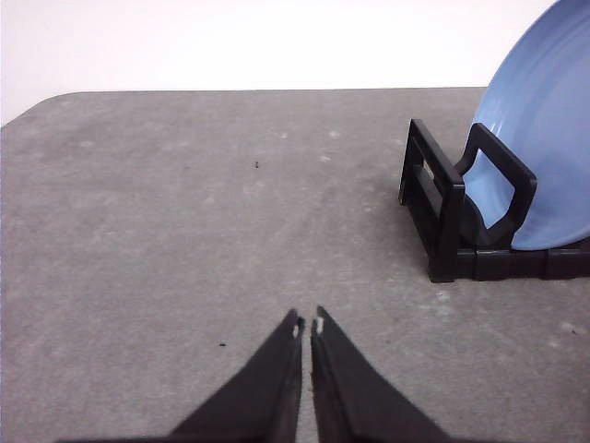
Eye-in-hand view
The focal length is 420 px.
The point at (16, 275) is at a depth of 30.7 cm.
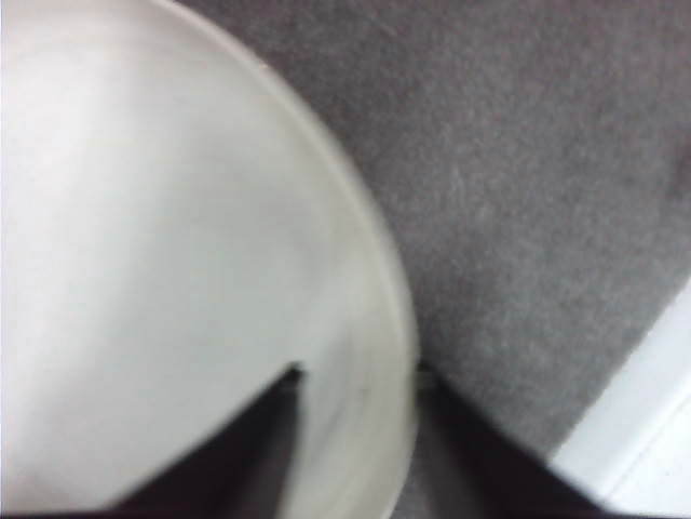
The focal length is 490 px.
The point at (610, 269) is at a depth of 13.3 cm.
